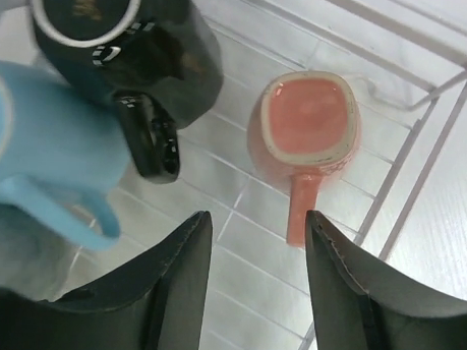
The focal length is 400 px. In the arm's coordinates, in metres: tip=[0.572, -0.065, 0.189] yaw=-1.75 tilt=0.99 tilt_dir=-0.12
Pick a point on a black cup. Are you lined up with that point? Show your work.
Black cup: pixel (119, 26)
Going straight down, the gripper lands at: (278, 220)
Error right in the picture ≈ -0.056 m
Error up in the picture ≈ 0.080 m
Picture right, in the arm's axes = (cos(yaw), sin(yaw)) = (cos(-1.75), sin(-1.75)) = (-0.178, -0.984)
Picture up, in the arm's axes = (-sin(yaw), cos(yaw)) = (0.984, -0.178)
Move = error right × picture right + error up × picture up = -0.056 × (-0.178, -0.984) + 0.080 × (0.984, -0.178) = (0.089, 0.041) m
New position = tip + move = (0.572, -0.065) + (0.089, 0.041) = (0.661, -0.024) m
Length of the move = √(0.089² + 0.041²) = 0.098 m
Lined up (within 0.02 m)? 0.098 ≥ 0.02, so no
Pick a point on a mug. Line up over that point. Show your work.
Mug: pixel (304, 123)
Going straight down, the gripper lands at: (278, 220)
Error right in the picture ≈ 0.018 m
Error up in the picture ≈ 0.044 m
Picture right, in the arm's axes = (cos(yaw), sin(yaw)) = (cos(-1.75), sin(-1.75)) = (-0.178, -0.984)
Picture up, in the arm's axes = (-sin(yaw), cos(yaw)) = (0.984, -0.178)
Move = error right × picture right + error up × picture up = 0.018 × (-0.178, -0.984) + 0.044 × (0.984, -0.178) = (0.040, -0.026) m
New position = tip + move = (0.572, -0.065) + (0.040, -0.026) = (0.612, -0.091) m
Length of the move = √(0.040² + (-0.026)²) = 0.048 m
Lined up to begin with (within 0.02 m)? 0.048 ≥ 0.02, so no
